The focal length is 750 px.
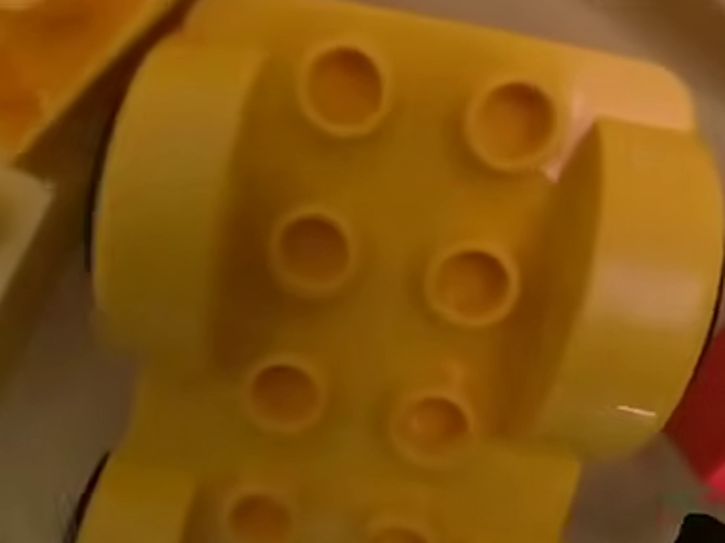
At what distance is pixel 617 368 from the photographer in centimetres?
6.8

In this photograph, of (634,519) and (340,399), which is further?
(634,519)

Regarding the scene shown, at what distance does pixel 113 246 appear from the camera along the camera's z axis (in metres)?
0.067

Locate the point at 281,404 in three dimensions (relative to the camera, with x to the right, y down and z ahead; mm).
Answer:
(-9, 15, 81)

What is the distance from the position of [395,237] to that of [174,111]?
0.025m

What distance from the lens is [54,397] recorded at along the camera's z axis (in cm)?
10.6

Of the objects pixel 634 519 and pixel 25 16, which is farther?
pixel 634 519

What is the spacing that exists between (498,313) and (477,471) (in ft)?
0.064

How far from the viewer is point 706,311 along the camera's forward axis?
0.066 meters

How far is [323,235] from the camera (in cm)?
7.5

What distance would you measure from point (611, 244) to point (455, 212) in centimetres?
1.5

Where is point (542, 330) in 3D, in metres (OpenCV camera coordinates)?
(0.017, 0.006, 0.072)

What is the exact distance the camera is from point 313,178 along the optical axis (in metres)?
0.073

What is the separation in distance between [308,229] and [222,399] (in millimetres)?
22

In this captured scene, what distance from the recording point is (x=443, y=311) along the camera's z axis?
0.075 m

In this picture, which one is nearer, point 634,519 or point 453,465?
point 453,465

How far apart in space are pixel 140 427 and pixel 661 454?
6.9 centimetres

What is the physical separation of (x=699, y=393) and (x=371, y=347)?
1.73 inches

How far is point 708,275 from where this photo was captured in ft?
0.217

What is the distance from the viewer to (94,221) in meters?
0.069

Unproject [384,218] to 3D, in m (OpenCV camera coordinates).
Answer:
(0.002, -0.005, 0.075)
